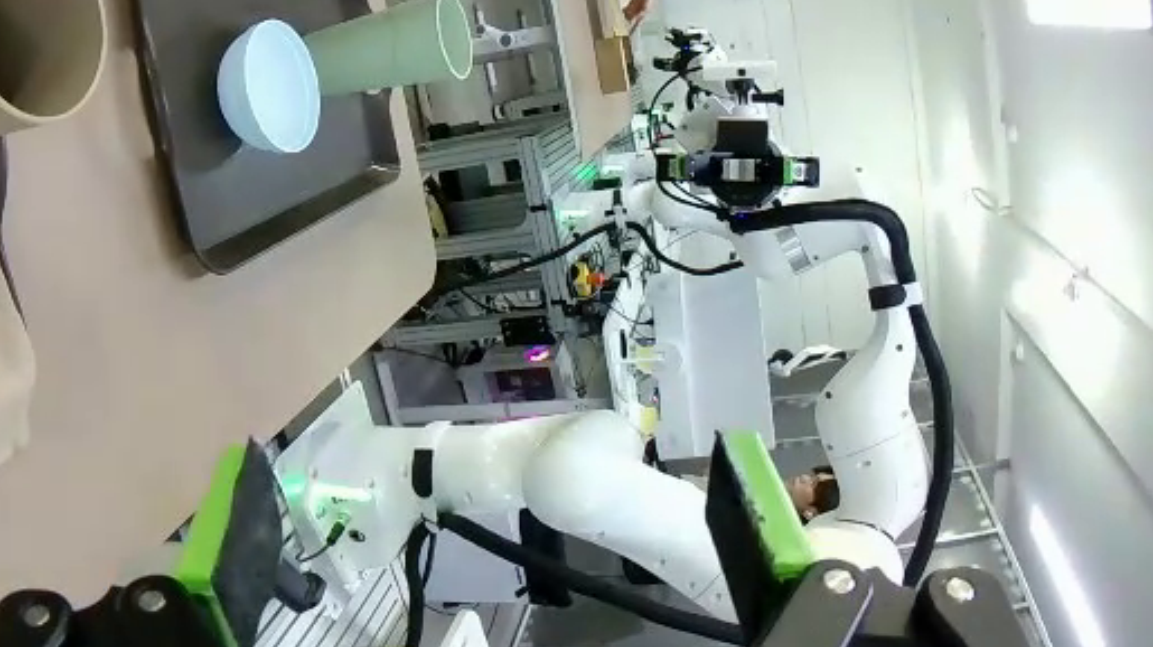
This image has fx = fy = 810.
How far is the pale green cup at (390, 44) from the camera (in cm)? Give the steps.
Physical span ≈ 7.3 cm
Edges: (381, 12), (403, 84)
Span in pixels = sqrt((403 - 381)^2 + (84 - 12)^2) = 75 px
Distance from the camera = focal length * physical span / span in pixels = 810 * 7.3 / 75 = 78.8 cm
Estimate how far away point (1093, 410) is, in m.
2.680
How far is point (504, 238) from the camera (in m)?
2.517
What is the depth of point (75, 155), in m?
0.484
